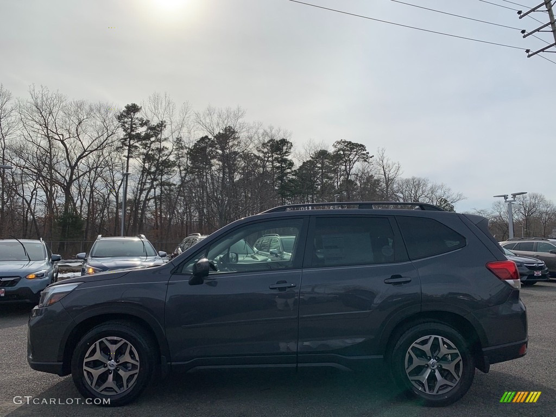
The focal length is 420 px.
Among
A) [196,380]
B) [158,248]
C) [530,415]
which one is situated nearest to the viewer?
[530,415]

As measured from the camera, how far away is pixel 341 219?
14.2ft

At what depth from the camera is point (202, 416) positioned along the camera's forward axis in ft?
12.2

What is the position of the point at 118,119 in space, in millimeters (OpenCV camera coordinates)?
(-16384, -9151, 43031)

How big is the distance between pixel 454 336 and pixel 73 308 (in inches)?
143

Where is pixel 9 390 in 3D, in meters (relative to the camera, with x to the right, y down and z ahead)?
(-2.80, 1.90, 4.39)

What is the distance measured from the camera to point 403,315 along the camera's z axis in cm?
396

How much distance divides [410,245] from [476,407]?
5.26 ft

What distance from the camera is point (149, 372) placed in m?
3.95

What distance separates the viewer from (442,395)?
12.9ft

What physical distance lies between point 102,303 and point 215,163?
37.7 m

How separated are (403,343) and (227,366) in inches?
65.8

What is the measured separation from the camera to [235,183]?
40.0 metres

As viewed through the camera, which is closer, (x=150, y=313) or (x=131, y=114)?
(x=150, y=313)

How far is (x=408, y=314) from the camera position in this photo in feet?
13.0

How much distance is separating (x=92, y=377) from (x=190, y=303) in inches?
45.4

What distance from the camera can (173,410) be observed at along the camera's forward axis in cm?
385

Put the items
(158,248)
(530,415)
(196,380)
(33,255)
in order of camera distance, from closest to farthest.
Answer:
1. (530,415)
2. (196,380)
3. (33,255)
4. (158,248)

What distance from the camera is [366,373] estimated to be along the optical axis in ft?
16.3

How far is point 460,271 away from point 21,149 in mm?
45941

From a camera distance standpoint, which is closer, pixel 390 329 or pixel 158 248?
pixel 390 329

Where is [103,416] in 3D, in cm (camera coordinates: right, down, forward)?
(-154, 184, 371)

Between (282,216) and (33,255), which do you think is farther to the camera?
(33,255)
